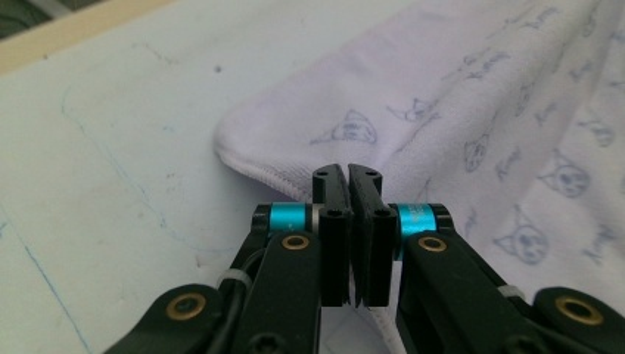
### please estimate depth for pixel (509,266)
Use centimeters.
15.4 centimeters

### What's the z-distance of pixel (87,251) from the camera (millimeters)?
150 millimeters

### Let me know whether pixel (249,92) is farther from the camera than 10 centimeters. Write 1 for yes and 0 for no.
1

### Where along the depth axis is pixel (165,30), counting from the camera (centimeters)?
24.6 centimeters

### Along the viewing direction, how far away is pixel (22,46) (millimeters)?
231 millimeters

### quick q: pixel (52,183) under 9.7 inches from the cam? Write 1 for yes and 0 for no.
1

